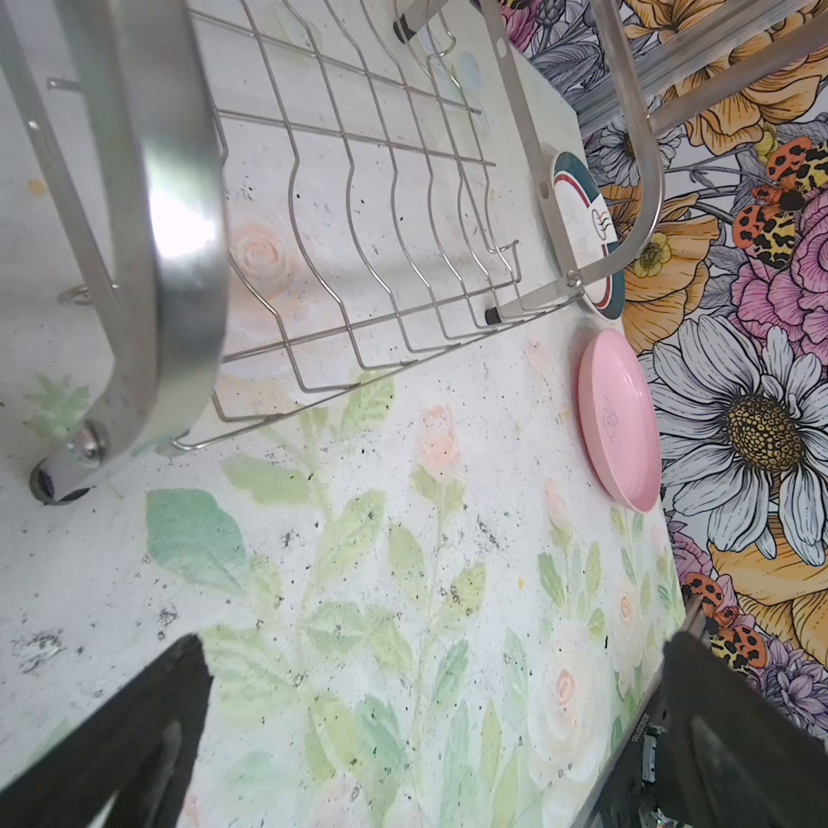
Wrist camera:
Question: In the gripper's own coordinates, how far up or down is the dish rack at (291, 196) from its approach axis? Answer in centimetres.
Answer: Move 7 centimetres up.

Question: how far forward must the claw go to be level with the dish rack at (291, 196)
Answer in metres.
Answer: It's 0.22 metres.

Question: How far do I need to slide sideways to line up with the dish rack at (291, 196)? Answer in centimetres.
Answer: 8 centimetres to the left, roughly.

